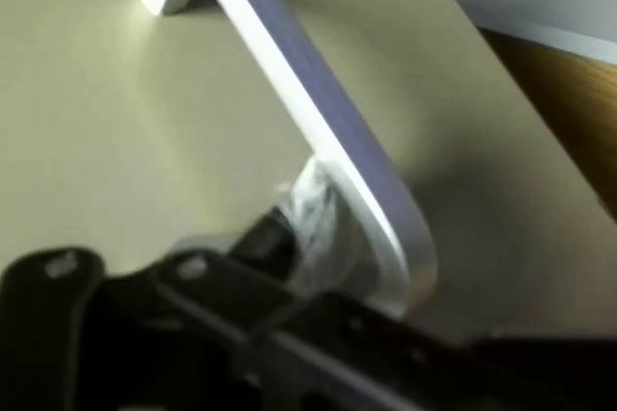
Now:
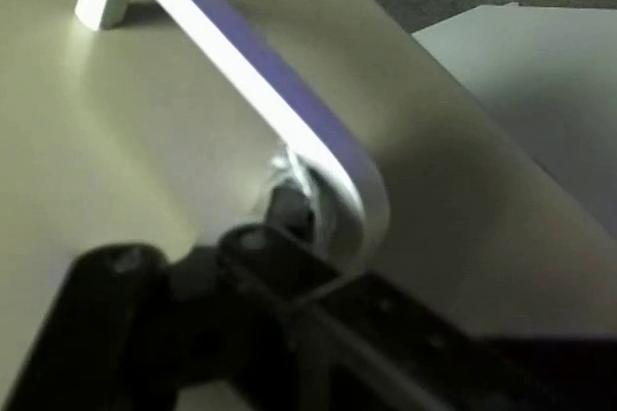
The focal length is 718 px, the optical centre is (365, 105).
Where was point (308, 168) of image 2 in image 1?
moved
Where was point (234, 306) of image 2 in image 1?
on the gripper
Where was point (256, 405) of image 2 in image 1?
on the gripper
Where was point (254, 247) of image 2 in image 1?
on the gripper
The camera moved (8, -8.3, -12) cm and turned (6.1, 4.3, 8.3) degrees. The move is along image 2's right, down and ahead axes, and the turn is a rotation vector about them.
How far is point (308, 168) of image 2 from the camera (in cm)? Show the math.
Same point in image 1: it moved, so can't triangulate
Depth by eye ≈ 14.1 cm
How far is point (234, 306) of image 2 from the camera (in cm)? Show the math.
Same point in image 1: it moves with the camera, so can't triangulate
Depth by eye ≈ 11.4 cm
